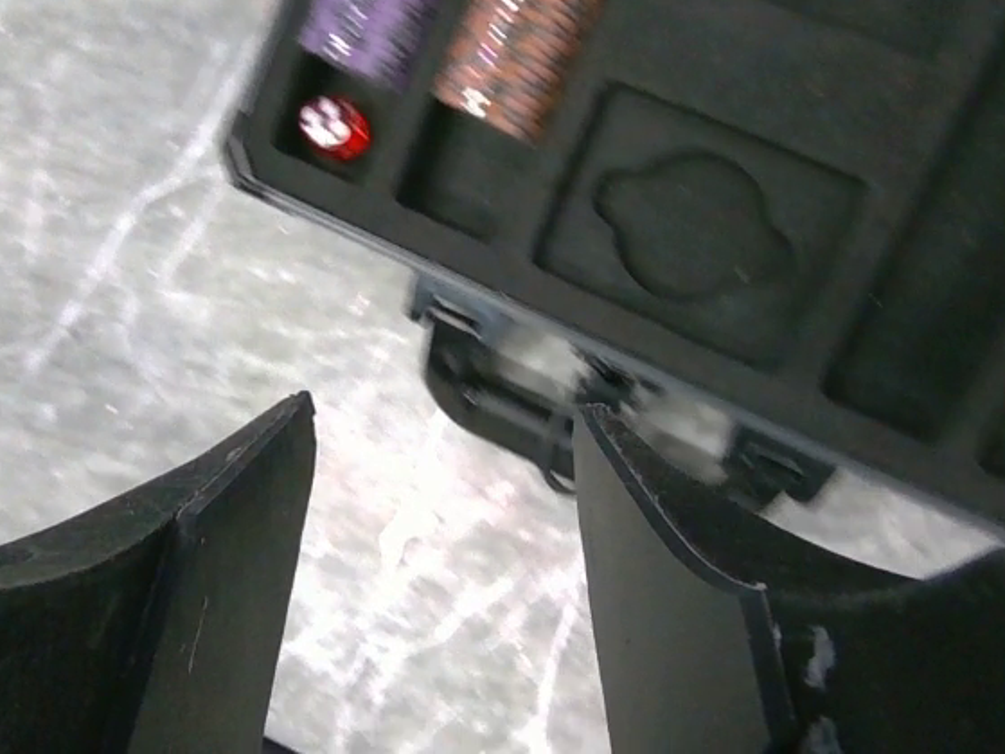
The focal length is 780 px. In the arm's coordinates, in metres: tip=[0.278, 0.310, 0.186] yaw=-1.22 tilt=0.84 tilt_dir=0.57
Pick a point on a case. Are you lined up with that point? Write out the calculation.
Case: pixel (851, 215)
Spot straight below the gripper: (555, 342)
Gap right in the image ≈ 0.100 m
Gap up in the image ≈ 0.046 m
Image right, in the arm's axes = (cos(yaw), sin(yaw)) = (cos(-1.22), sin(-1.22)) = (0.344, -0.939)
Image up, in the arm's axes = (-sin(yaw), cos(yaw)) = (0.939, 0.344)
Move = gap right · image right + gap up · image up = 0.100 · (0.344, -0.939) + 0.046 · (0.939, 0.344) = (0.078, -0.078) m
Target = tip + move = (0.278, 0.310) + (0.078, -0.078) = (0.356, 0.232) m
Distance to move = √(0.078² + (-0.078)²) = 0.110 m
Lined up (within 0.02 m)? 0.110 ≥ 0.02, so no
